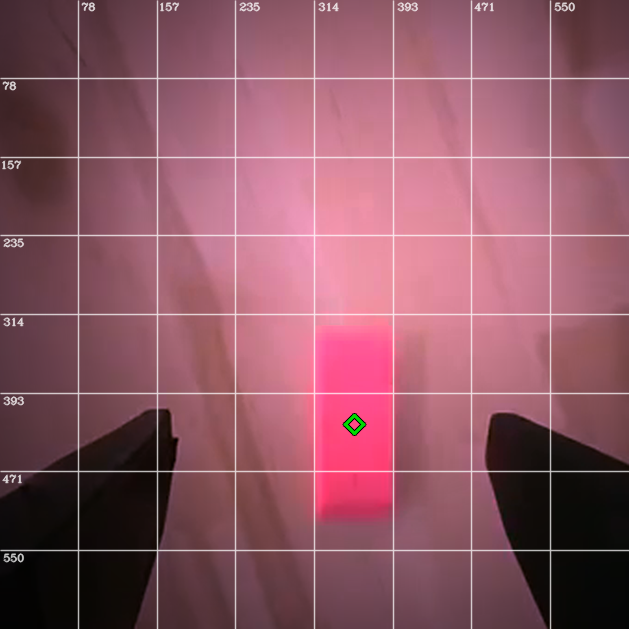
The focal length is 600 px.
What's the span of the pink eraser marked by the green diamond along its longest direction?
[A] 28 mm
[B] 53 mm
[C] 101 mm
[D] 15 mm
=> [B]
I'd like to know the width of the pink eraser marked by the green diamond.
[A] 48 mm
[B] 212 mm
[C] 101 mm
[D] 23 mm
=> [D]
